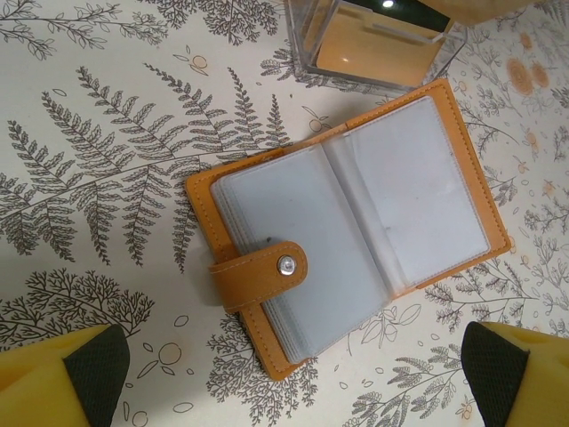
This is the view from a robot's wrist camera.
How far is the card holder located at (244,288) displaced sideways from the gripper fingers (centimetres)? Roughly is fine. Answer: left by 2
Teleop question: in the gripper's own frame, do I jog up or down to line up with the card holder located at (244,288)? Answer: down
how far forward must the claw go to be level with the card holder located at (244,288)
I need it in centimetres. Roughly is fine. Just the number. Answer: 5
